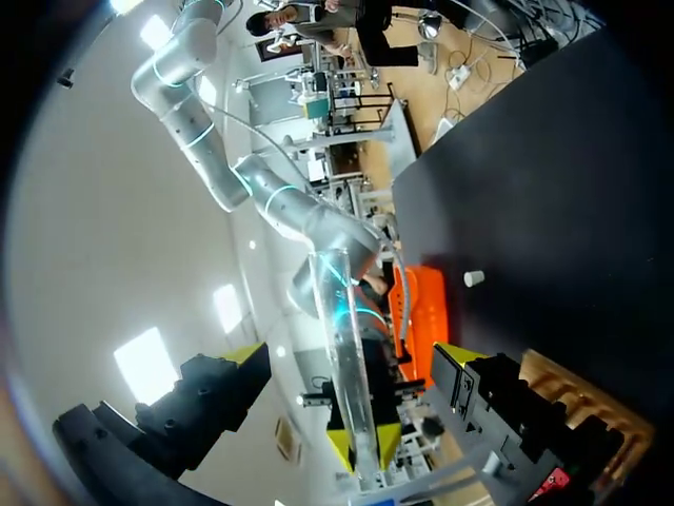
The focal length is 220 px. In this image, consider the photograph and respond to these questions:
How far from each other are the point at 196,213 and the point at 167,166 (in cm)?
80.2

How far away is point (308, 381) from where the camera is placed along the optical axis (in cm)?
563.0

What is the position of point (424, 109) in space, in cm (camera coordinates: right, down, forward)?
(64.4, -129.7, 146.6)

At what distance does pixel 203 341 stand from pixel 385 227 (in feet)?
8.495

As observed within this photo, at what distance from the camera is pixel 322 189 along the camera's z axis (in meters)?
5.091

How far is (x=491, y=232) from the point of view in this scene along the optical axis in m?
0.254

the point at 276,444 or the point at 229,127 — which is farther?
the point at 229,127

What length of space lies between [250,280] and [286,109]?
443.4 centimetres

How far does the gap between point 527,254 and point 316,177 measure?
17.409 feet

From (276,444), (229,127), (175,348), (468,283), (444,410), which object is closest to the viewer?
(468,283)

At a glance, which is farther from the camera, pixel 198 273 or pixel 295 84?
pixel 295 84

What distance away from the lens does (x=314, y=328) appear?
5467mm

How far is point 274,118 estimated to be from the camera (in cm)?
469.4

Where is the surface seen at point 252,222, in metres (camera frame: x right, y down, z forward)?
(-2.072, -0.886, 4.481)

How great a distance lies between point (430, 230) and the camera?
0.448 m

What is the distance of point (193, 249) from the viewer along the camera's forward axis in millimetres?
2272

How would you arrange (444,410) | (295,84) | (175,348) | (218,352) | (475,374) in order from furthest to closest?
1. (295,84)
2. (218,352)
3. (175,348)
4. (444,410)
5. (475,374)

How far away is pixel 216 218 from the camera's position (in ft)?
9.822

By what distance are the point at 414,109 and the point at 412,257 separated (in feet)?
5.933

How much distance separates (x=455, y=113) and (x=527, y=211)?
1447 millimetres

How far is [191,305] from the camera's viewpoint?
2.026 metres

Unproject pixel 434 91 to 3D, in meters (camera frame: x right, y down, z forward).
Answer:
(0.656, -1.313, 1.229)

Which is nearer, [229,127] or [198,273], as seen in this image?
[198,273]
